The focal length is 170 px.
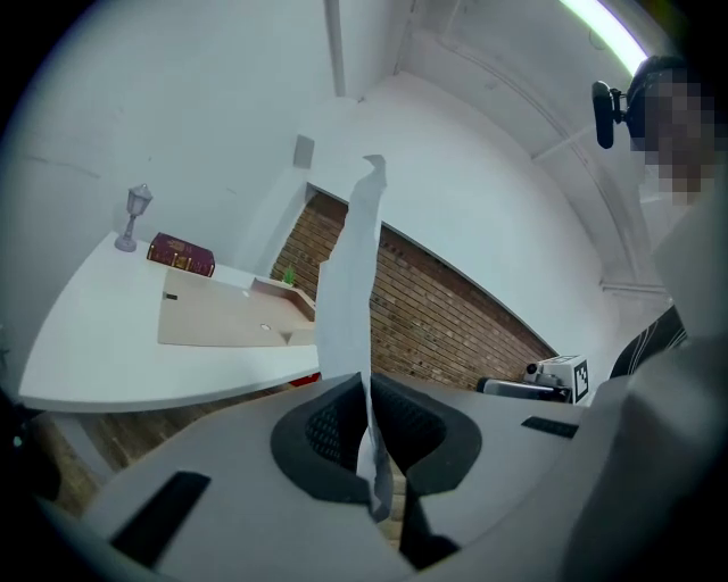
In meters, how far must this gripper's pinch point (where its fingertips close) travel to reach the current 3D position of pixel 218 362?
0.304

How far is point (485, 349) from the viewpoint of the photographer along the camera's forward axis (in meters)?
1.397

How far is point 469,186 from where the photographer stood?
1.122 metres

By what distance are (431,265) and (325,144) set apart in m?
1.243

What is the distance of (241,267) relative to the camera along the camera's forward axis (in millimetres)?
1075

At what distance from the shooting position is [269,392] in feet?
0.949

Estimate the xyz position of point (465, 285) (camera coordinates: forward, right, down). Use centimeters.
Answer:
(133.8, 85.6, -3.8)

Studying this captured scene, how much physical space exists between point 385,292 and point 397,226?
0.503 metres

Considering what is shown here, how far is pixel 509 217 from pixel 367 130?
136.9 cm

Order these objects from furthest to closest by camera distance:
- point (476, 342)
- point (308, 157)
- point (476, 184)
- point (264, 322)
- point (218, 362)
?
1. point (476, 342)
2. point (476, 184)
3. point (308, 157)
4. point (264, 322)
5. point (218, 362)

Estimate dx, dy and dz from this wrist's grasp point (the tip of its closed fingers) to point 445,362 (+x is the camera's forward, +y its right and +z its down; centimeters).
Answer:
(128.3, 71.1, 59.0)

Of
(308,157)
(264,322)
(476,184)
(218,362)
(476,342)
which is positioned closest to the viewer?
(218,362)

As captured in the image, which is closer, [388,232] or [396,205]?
[396,205]

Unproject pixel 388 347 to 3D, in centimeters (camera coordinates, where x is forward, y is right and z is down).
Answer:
(136.8, 19.4, 47.0)

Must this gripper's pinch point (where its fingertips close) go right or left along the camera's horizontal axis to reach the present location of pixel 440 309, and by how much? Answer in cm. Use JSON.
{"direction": "right", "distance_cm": 62.0}

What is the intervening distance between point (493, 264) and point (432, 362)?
0.969 metres

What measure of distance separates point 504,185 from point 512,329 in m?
1.359

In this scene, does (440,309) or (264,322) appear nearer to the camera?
(264,322)

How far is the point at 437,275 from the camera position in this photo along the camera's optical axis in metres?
1.325

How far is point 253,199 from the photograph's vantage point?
88.4 centimetres

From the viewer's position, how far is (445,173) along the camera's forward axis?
1108 millimetres

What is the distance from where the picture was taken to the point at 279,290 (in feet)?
2.152

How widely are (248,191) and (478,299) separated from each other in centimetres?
188.3

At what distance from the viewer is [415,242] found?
118.2 cm

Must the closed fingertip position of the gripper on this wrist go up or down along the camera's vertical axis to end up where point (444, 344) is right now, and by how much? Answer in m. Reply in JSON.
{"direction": "down", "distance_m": 0.423}

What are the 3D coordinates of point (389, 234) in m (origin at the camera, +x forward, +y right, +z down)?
(1.289, 0.191, -0.433)

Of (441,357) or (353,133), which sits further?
(441,357)
